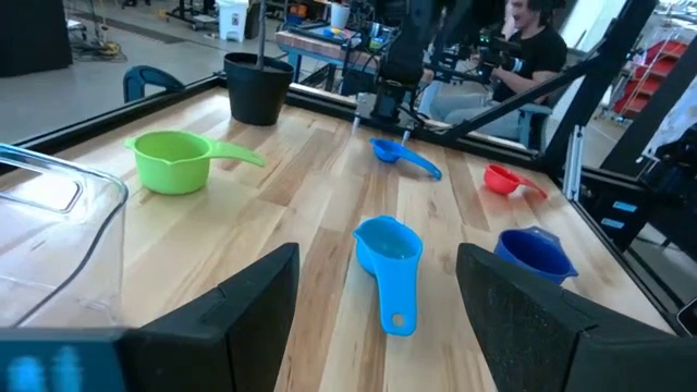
Prompt: To help someone find the light blue cup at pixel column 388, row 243, should I tell them to look right of the handle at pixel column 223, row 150 in the image?
Response: Yes

Prompt: Is the statement 'the handle is to the right of the gripper, as the camera sees it' false or true?
Response: False

Prompt: Taking the top-left corner as the origin, which would have the maximum y pixel coordinate, the handle or the light blue cup?
Response: The light blue cup

